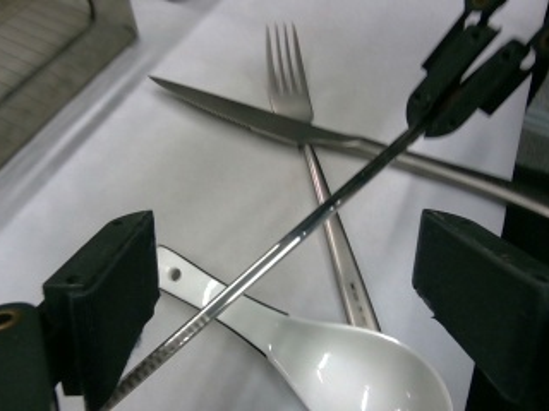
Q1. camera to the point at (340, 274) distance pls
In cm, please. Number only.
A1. 17.1

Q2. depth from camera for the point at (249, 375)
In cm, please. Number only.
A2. 15.1

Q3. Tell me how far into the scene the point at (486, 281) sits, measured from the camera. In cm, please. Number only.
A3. 7.5

